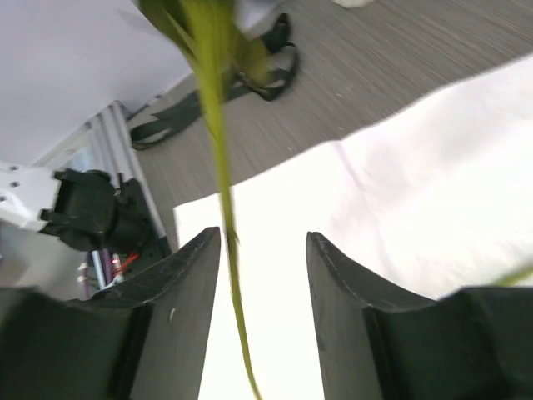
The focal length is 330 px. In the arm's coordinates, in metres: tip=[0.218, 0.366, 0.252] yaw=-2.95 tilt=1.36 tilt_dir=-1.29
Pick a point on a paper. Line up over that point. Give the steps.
Paper: at (422, 195)
Where the gripper would land: (345, 310)
Error right in the image ≈ 0.096 m
Error up in the image ≈ 0.115 m
Image right, in the arm's axes = (cos(yaw), sin(yaw)) = (cos(-2.95), sin(-2.95)) = (-0.982, -0.190)
Image up, in the arm's axes = (-sin(yaw), cos(yaw)) = (0.190, -0.982)
Move = error right * image right + error up * image up = 0.096 * (-0.982, -0.190) + 0.115 * (0.190, -0.982) = (-0.072, -0.131) m
New position = tip + move = (0.218, 0.366) + (-0.072, -0.131) = (0.146, 0.235) m
Distance to move = sqrt((-0.072)^2 + (-0.131)^2) = 0.149 m
Lined up before moving (within 0.02 m)? 0.149 >= 0.02, so no
